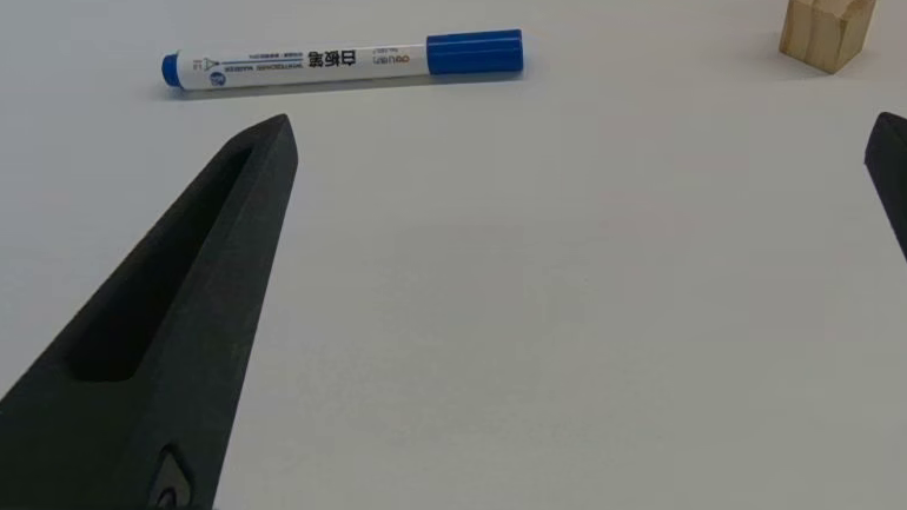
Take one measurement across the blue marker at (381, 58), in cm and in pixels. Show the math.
True span: about 14.3 cm
Edges: (163, 71), (521, 50)
Apparent span = sqrt((521 - 163)^2 + (71 - 50)^2) = 359 px
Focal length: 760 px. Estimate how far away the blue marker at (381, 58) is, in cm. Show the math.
Distance from the camera = focal length * true span / apparent span = 760 * 14.3 / 359 = 30.3 cm
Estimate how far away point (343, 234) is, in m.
0.246
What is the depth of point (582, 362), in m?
0.206
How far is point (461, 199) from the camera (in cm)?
25.5
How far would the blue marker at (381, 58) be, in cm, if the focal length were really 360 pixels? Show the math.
Distance from the camera = focal length * true span / apparent span = 360 * 14.3 / 359 = 14.3 cm
